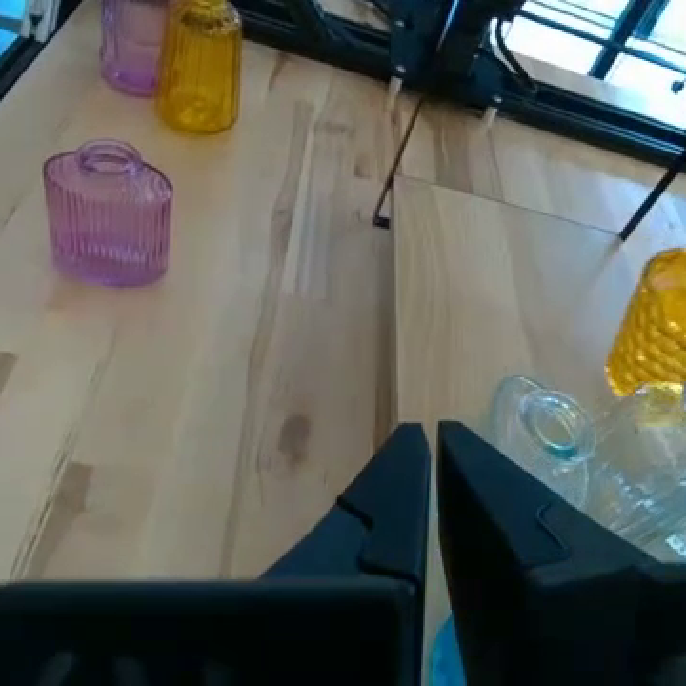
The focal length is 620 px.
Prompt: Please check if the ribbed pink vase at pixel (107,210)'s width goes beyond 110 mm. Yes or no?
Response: no

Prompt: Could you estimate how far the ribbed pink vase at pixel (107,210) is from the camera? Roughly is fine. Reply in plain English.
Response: Roughly 343 mm.

